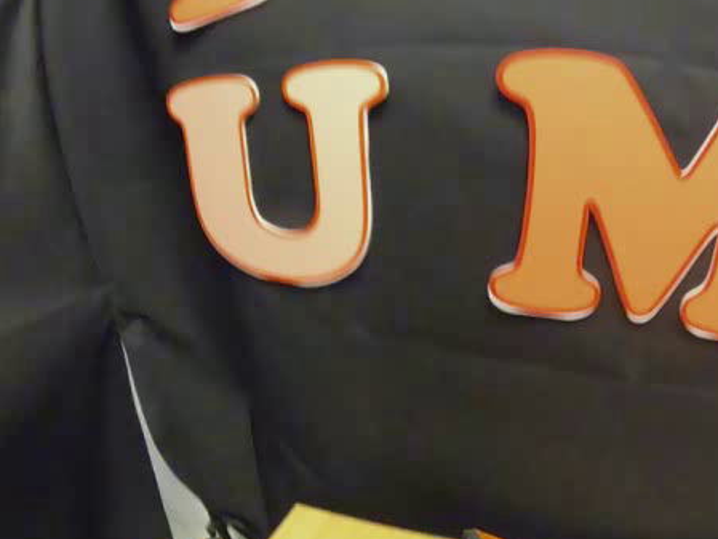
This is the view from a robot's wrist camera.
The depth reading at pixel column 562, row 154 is 463 millimeters.
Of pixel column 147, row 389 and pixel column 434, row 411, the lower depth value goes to pixel column 434, row 411.
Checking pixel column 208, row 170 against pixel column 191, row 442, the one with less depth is pixel column 208, row 170.
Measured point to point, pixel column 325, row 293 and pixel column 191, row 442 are 532 millimeters apart.
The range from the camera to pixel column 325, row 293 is 661 millimeters.
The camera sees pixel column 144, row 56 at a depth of 689 millimeters.
